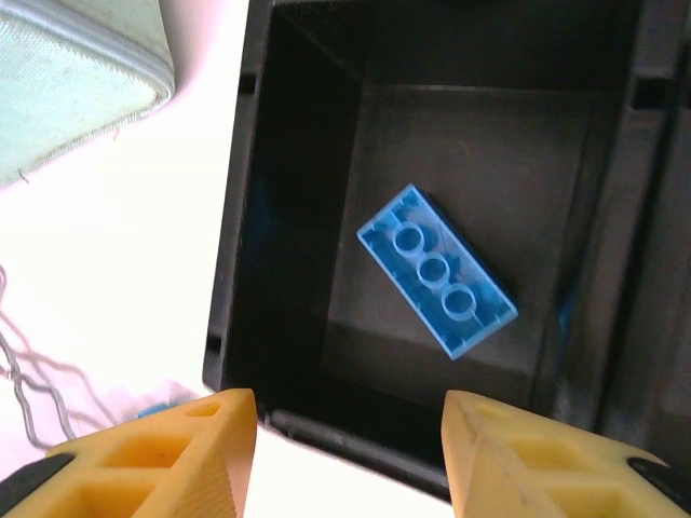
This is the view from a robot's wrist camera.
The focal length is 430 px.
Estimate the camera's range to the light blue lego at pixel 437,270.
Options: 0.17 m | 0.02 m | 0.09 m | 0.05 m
0.17 m

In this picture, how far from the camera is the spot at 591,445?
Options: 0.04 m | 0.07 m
0.07 m

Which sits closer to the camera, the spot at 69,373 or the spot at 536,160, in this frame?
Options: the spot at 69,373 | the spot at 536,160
the spot at 536,160

